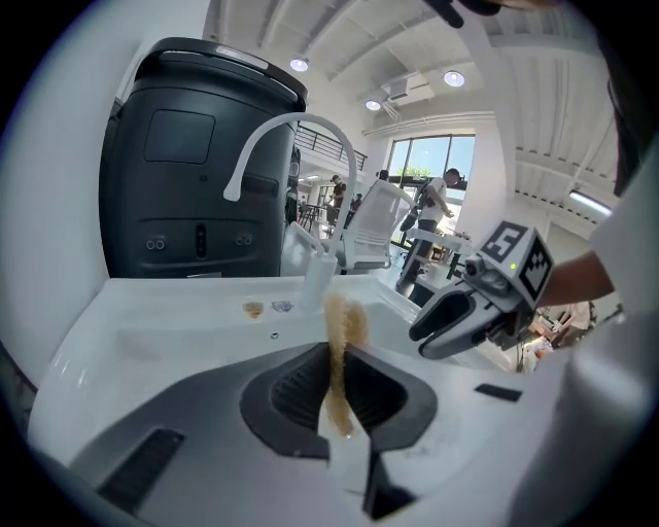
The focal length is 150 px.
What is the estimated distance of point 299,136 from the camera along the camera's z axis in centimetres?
473.5

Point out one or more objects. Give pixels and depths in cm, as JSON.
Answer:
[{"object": "sponge", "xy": [339, 350], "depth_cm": 9.5}]

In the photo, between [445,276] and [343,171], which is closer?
[445,276]

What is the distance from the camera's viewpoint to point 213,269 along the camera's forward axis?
379 millimetres

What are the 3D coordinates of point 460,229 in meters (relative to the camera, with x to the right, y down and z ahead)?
(3.540, -0.941, 3.478)

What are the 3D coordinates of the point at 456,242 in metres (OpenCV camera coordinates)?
(1.225, -0.205, 1.272)

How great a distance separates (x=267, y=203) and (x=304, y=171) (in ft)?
20.70

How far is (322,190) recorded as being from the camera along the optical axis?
18.588ft

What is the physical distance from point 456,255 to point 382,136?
716.6 centimetres

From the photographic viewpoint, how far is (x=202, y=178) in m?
0.28

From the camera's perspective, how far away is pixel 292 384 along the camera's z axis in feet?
0.21

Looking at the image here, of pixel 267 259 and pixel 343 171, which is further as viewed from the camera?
pixel 343 171

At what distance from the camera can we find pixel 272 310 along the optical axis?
28.4cm

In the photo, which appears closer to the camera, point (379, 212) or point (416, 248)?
point (379, 212)

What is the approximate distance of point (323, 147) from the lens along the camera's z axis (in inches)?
208.98

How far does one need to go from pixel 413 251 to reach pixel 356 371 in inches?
77.27

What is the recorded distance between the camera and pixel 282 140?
15.37 inches

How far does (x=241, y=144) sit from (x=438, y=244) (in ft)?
5.80
